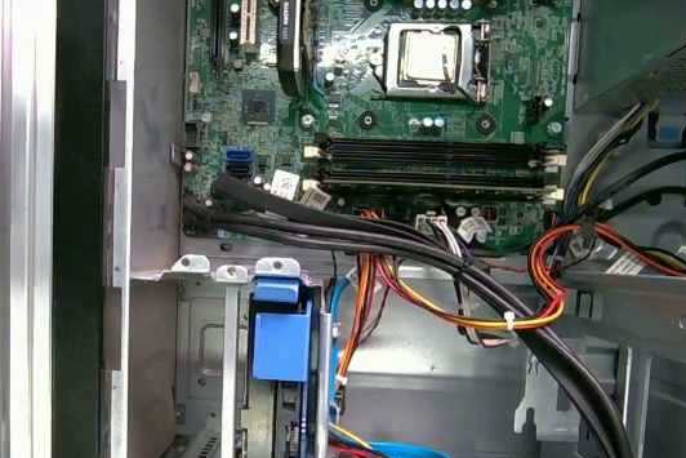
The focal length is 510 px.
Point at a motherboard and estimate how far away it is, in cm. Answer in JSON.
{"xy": [401, 98], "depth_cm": 32.4}
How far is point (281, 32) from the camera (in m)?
0.26
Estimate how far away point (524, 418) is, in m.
0.29
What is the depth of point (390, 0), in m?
0.32
